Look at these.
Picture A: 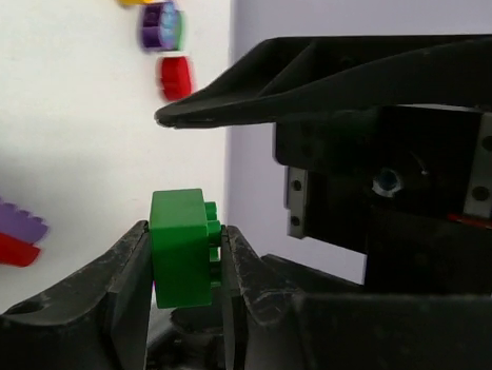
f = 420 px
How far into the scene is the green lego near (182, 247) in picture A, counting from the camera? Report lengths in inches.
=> 5.2 inches, roughly.
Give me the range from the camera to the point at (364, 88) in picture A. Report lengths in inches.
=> Around 5.7 inches.
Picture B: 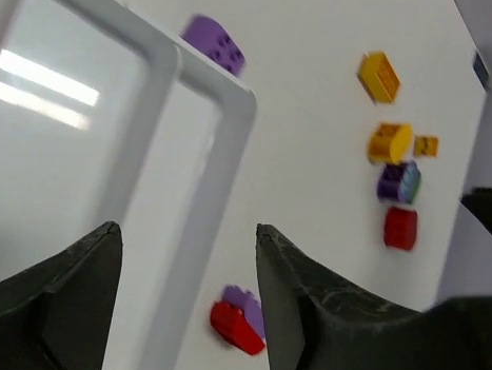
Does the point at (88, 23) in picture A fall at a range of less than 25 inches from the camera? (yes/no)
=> yes
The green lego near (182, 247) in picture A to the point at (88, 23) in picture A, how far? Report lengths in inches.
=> 13.9 inches
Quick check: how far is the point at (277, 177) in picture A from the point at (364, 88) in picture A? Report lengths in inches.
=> Best guess: 28.5 inches.
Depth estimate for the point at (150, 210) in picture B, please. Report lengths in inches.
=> 12.7 inches.
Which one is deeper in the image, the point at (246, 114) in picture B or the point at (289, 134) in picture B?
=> Farther: the point at (289, 134) in picture B
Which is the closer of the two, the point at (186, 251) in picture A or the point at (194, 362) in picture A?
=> The point at (186, 251) in picture A, by the look of it.
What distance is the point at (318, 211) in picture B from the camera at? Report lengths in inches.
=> About 19.6 inches from the camera.
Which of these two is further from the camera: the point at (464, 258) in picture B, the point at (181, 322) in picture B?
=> The point at (464, 258) in picture B, I'd say.
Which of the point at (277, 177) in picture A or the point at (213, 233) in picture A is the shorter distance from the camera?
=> The point at (213, 233) in picture A.
